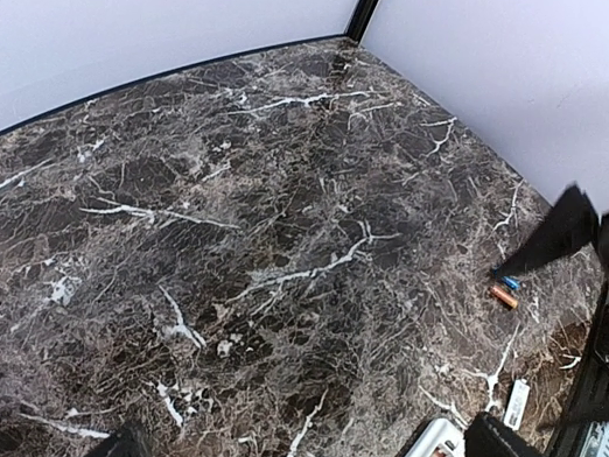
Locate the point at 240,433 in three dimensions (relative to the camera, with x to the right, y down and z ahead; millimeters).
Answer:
(-52, 167, 294)

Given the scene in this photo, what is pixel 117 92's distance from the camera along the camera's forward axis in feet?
1.602

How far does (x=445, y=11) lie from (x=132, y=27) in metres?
0.595

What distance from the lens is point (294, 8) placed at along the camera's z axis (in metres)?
0.673

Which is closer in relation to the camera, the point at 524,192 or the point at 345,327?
the point at 345,327

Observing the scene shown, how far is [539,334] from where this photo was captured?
1.476 ft

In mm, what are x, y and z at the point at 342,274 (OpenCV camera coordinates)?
(40, 48, 419)

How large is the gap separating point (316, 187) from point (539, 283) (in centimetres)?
35.0

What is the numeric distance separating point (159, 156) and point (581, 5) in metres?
0.722

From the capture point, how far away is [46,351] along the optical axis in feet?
0.916

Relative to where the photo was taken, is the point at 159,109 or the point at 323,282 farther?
the point at 159,109

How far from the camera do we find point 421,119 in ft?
2.182

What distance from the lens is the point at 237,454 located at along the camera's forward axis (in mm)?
283

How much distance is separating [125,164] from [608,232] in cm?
45.3

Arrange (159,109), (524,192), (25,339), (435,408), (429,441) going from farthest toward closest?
(524,192)
(159,109)
(435,408)
(429,441)
(25,339)

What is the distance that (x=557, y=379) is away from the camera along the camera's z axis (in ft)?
1.357

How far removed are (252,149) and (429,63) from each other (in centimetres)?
50.9

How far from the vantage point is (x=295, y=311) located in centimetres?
37.8

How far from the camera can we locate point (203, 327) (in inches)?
13.41

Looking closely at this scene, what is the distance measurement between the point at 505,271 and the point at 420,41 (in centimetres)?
70.7

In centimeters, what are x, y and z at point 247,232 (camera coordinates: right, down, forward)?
(-5.9, 0.4, 41.6)

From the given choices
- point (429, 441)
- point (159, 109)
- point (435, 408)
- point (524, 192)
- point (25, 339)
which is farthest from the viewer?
point (524, 192)
